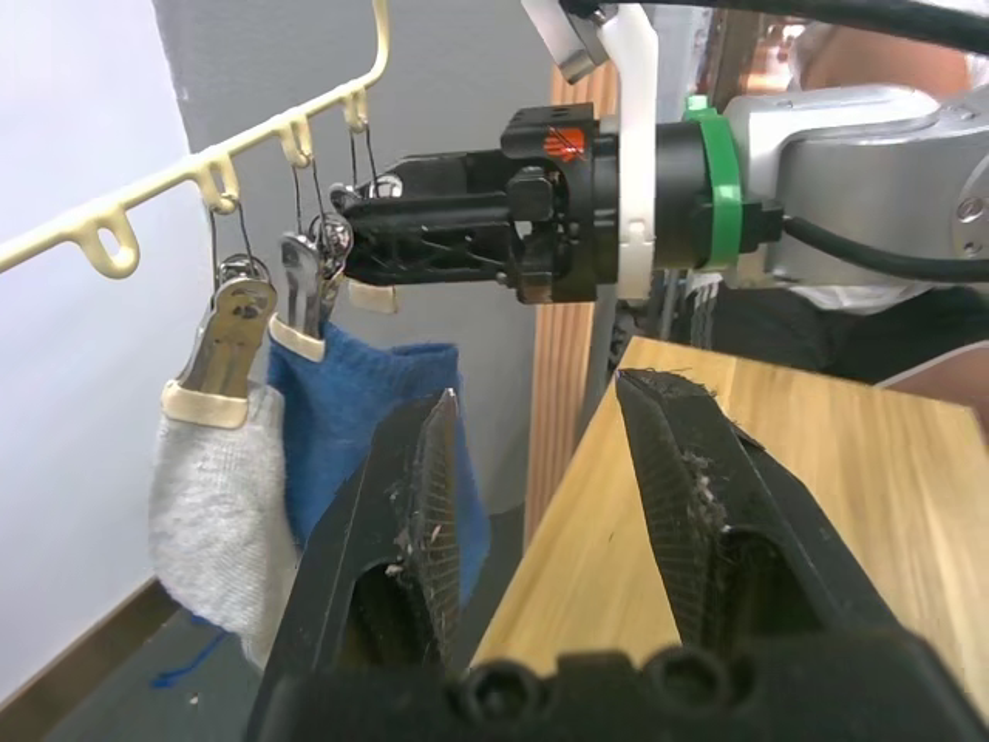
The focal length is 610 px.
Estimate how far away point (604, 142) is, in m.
0.181
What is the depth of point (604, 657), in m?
0.061
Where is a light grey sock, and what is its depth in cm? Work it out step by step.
Pixel: (221, 537)
Opposite edges: (150, 536), (286, 523)
Size in the image = sqrt((286 - 150)**2 + (536 - 523)**2) = 137 px
Physical size ~ 3.3 cm
Distance = focal length * physical size / size in the image = 610 * 3.3 / 137 = 14.7 cm
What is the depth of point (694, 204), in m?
0.181
